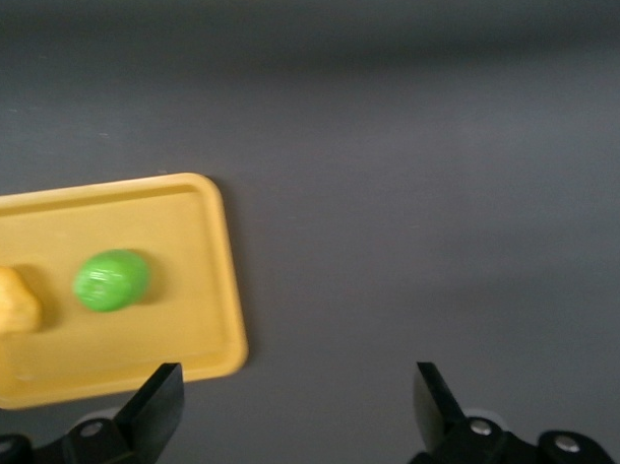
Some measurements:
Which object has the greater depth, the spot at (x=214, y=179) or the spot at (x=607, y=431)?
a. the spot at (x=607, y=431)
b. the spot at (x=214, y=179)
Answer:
a
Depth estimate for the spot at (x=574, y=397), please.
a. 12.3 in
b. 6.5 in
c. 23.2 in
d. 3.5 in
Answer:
c
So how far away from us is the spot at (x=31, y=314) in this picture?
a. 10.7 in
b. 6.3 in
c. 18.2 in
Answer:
c
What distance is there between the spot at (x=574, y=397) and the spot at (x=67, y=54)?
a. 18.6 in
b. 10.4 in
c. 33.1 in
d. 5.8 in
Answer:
c
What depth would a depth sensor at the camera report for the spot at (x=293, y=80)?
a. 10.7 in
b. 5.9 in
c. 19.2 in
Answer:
c
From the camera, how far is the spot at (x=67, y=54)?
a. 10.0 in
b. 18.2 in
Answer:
b
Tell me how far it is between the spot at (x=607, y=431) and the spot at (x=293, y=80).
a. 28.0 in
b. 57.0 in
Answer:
a
